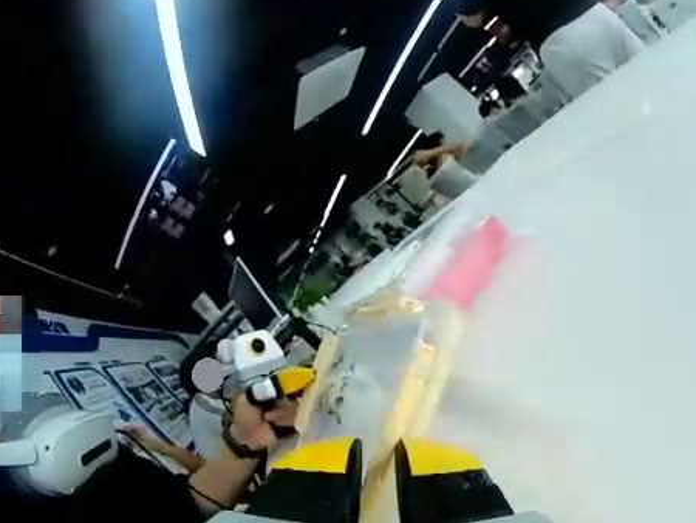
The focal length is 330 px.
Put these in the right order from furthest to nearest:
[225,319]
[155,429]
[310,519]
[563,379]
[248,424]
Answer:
[225,319]
[155,429]
[248,424]
[563,379]
[310,519]

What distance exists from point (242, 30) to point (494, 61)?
2.741 m

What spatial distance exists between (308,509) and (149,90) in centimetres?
275.3

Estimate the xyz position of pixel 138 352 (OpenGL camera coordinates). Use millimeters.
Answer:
(-2358, -933, -2988)

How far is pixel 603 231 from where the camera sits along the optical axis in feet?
0.625

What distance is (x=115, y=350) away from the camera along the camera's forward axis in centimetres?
251.6

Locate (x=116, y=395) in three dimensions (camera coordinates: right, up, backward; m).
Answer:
(-1.886, -0.999, -1.967)

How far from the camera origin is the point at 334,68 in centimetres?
330.8

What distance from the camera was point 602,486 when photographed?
0.220ft

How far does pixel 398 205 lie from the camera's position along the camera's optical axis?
5179 millimetres

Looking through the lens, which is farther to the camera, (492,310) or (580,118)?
(580,118)

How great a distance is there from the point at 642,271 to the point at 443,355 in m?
0.127

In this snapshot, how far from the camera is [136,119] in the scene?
2.021 meters

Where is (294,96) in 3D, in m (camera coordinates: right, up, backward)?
(-0.679, 2.026, -3.611)

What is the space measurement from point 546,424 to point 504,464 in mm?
28

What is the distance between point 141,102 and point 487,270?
2.686m

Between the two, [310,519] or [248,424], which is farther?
[248,424]

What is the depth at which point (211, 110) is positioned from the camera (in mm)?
2814

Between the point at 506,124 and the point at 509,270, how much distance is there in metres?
2.680

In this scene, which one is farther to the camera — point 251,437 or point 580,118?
point 580,118

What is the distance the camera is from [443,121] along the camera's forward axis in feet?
16.079

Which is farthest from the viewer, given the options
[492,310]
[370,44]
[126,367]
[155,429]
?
[370,44]

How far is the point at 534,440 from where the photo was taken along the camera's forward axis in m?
0.116
